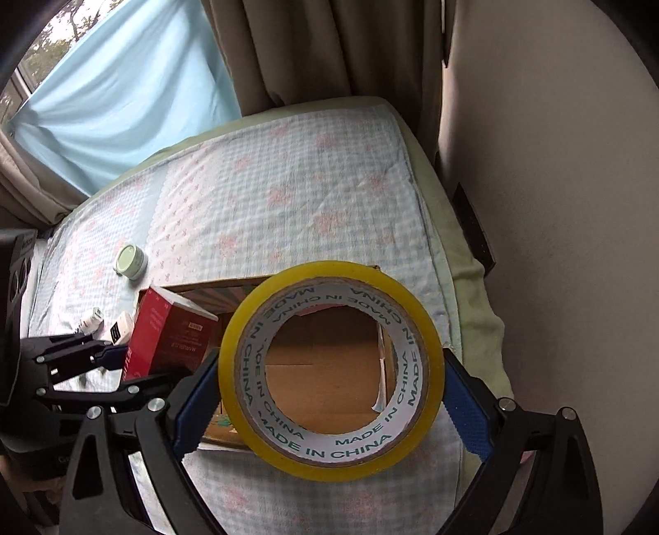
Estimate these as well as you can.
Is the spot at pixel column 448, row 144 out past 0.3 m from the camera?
yes
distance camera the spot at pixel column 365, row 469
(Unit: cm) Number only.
8.5
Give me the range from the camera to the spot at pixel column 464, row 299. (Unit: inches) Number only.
12.1
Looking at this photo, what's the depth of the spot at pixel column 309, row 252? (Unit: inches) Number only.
14.3
